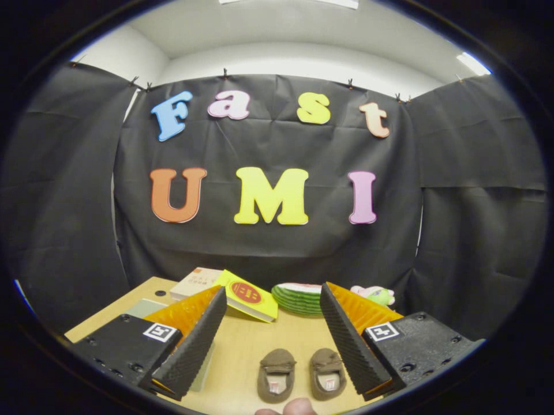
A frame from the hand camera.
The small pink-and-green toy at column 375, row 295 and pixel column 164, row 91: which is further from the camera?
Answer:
pixel column 164, row 91
